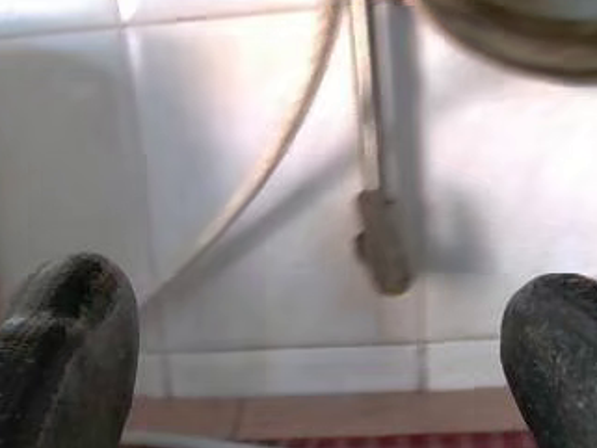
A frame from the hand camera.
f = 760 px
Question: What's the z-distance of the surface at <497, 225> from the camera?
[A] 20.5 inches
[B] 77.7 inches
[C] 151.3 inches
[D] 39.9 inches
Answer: [A] 20.5 inches

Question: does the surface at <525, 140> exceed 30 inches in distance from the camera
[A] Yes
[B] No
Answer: [B] No

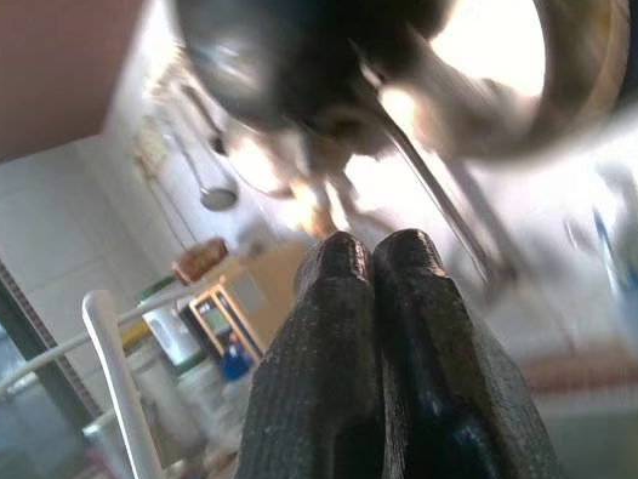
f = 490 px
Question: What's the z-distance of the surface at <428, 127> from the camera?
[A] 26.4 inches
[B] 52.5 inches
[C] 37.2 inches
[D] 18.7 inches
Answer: [D] 18.7 inches

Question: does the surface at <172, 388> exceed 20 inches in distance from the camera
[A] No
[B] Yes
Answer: [B] Yes

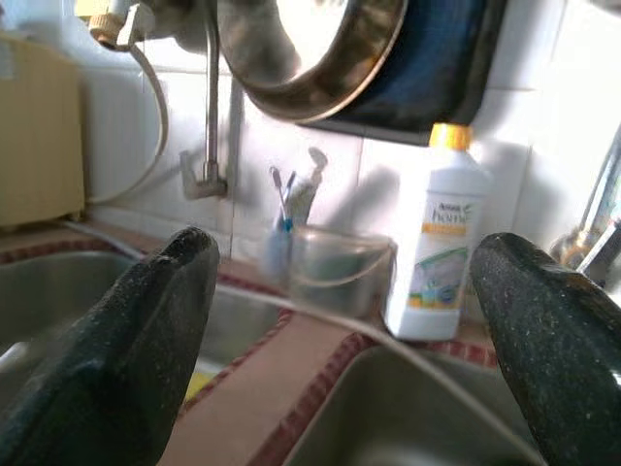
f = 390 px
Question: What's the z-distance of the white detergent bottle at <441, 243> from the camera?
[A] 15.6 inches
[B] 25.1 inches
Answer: [A] 15.6 inches

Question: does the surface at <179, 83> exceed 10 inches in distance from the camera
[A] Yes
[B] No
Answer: [A] Yes

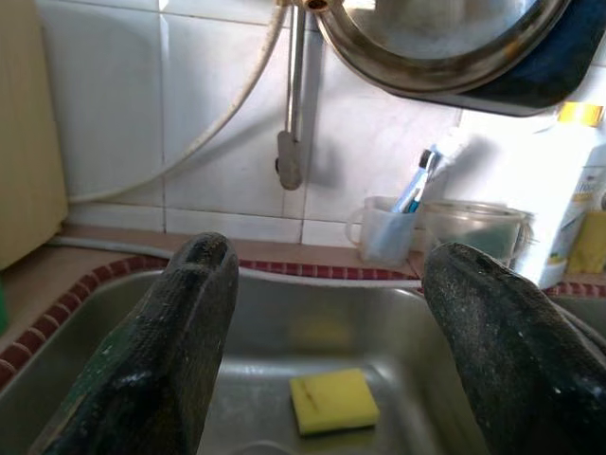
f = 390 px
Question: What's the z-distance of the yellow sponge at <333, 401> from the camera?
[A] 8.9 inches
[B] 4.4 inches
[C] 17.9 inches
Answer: [C] 17.9 inches

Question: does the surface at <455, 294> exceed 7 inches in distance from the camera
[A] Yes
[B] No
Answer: [B] No

